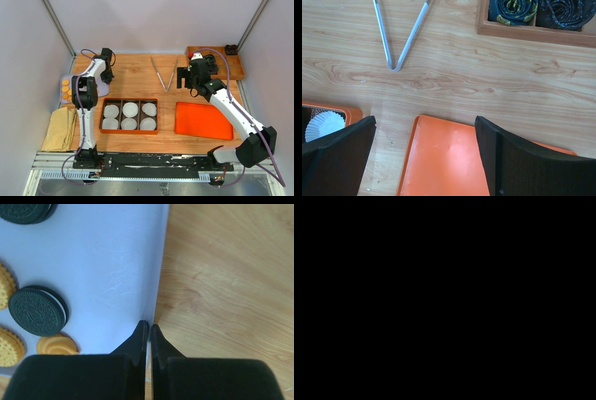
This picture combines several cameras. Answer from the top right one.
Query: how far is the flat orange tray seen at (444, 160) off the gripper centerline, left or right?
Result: 3.0 centimetres right
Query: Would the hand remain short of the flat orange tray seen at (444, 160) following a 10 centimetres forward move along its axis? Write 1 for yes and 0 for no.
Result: 0
